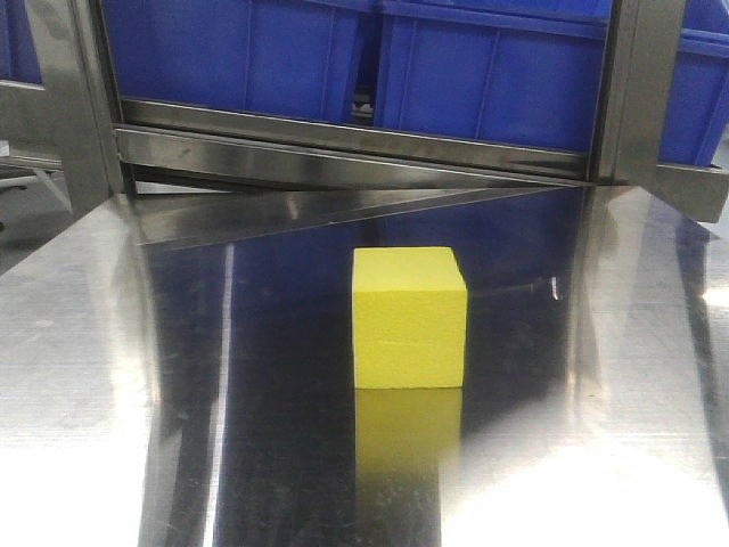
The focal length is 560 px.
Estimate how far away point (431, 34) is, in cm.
68.2
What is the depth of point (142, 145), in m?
0.659
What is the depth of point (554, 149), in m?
0.727
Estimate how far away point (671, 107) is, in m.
0.722
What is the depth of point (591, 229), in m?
0.703
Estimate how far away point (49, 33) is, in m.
0.603
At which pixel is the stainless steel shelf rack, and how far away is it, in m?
(85, 168), 0.658 m
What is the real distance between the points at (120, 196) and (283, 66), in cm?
26.0
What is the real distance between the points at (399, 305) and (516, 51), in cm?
52.6
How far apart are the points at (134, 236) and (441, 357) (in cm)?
52.3
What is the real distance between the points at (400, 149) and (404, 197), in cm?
6.6
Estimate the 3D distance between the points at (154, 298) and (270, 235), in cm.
18.9
